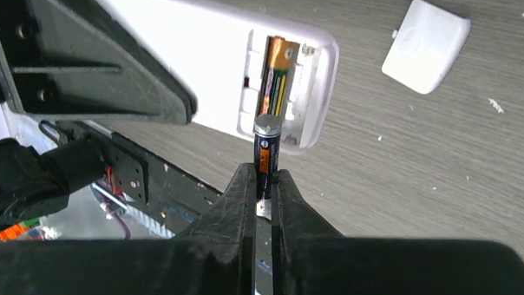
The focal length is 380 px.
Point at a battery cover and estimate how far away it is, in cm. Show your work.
Position in the image: (431, 36)
Opposite edges: (405, 84), (442, 9)
Size in the image = sqrt((442 - 405)^2 + (84 - 9)^2) = 84 px
True size: about 4.8 cm
Depth = focal length * true size / size in the image = 380 * 4.8 / 84 = 21.7 cm
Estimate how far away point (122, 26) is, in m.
0.161
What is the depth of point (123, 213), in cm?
54.6
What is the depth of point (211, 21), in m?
0.148
